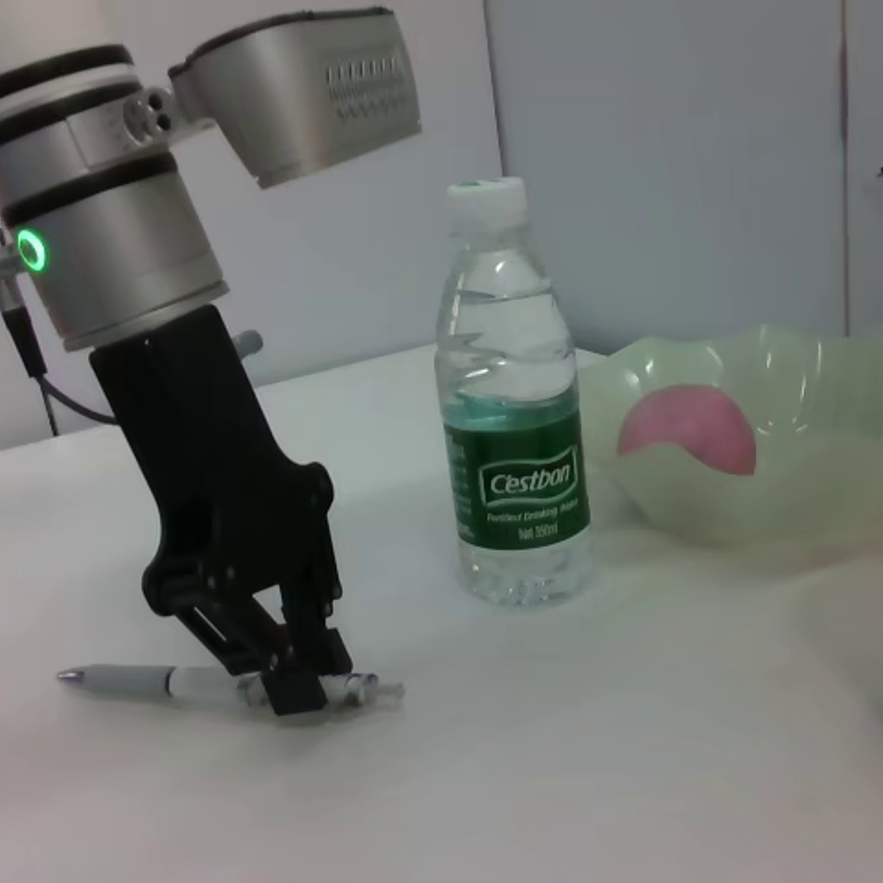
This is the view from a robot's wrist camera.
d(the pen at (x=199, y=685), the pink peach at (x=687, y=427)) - 0.248 meters
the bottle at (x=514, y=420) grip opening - 0.059 meters
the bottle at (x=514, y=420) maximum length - 0.179 meters
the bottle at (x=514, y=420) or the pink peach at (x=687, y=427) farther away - The pink peach
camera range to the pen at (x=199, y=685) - 0.449 meters
